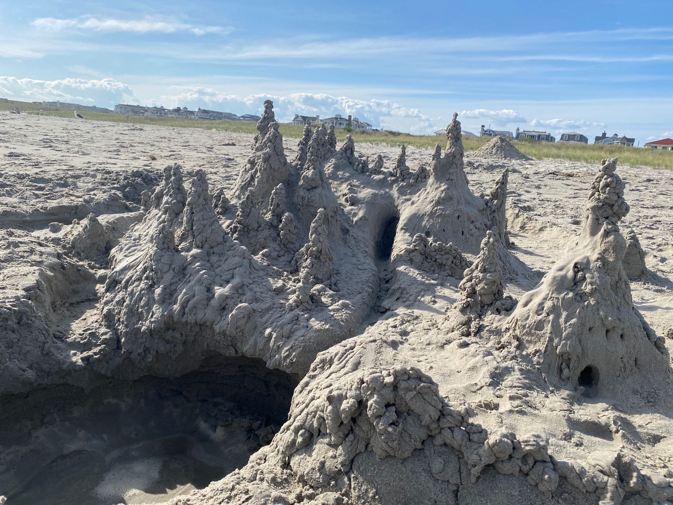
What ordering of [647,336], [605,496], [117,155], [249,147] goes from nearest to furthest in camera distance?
1. [605,496]
2. [647,336]
3. [117,155]
4. [249,147]

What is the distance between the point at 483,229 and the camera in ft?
18.1

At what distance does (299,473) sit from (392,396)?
72 cm

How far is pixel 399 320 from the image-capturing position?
4.14 metres

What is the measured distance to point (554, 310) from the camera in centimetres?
330

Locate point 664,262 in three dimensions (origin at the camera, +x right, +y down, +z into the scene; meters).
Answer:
(4.43, 0.13, 6.36)

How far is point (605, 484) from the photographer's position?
7.55 ft

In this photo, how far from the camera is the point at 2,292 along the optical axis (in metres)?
4.16

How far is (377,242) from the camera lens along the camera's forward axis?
586 centimetres

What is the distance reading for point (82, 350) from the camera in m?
4.23

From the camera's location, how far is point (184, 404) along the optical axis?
4461mm

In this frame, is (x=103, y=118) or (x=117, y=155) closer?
(x=117, y=155)

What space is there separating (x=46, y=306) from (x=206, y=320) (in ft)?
5.41

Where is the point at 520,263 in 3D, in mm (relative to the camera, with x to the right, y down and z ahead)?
(2192, 135, 5613)

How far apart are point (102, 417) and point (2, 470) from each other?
79 centimetres

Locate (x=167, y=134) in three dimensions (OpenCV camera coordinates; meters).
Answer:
(-5.93, -4.16, 16.53)

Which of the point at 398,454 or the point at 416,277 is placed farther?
the point at 416,277

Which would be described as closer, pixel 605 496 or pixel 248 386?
pixel 605 496

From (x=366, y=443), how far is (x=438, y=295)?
2203mm

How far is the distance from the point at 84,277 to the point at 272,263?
88.8 inches

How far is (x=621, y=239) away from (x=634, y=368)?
3.03 ft

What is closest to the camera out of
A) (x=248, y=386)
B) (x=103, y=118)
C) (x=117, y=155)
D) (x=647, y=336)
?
(x=647, y=336)

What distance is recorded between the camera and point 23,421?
4.05m
